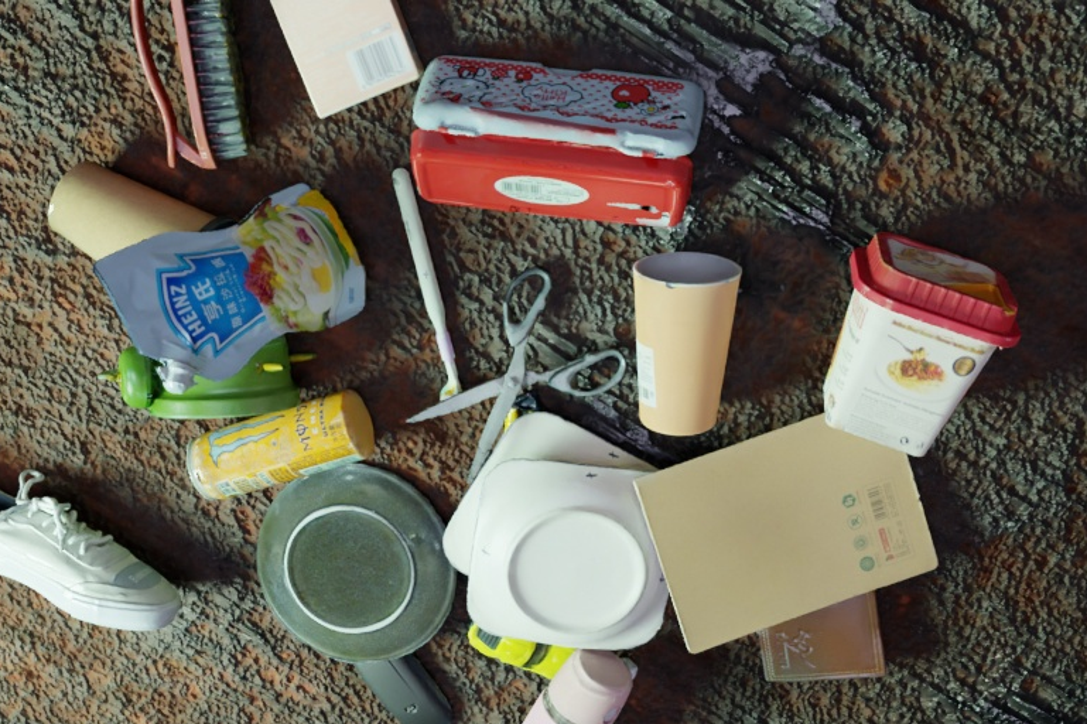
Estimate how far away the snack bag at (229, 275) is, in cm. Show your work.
Edges: (129, 336), (346, 230)
Actual span ≈ 17.6 cm
Span in the image = √((346 - 129)² + (336 - 230)²) = 242 px
Focal length ≈ 1300 px
Depth = focal length × actual span / span in the image = 1300 × 17.6 / 242 = 94.5 cm
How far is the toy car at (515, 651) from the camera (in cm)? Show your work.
Edges: (467, 634), (568, 659)
Actual span ≈ 8.9 cm
Span in the image = √((568 - 467)² + (659 - 634)²) = 104 px
Depth = focal length × actual span / span in the image = 1300 × 8.9 / 104 = 111.2 cm
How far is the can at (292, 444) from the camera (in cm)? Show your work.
Edges: (188, 473), (371, 419)
Actual span ≈ 15.6 cm
Span in the image = √((371 - 188)² + (473 - 419)²) = 191 px
Depth = focal length × actual span / span in the image = 1300 × 15.6 / 191 = 106.2 cm
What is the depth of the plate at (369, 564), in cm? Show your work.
Edges: (256, 573), (456, 573)
Actual span ≈ 16.9 cm
Span in the image = 456 - 256 = 200 px
Depth = focal length × actual span / span in the image = 1300 × 16.9 / 200 = 109.8 cm
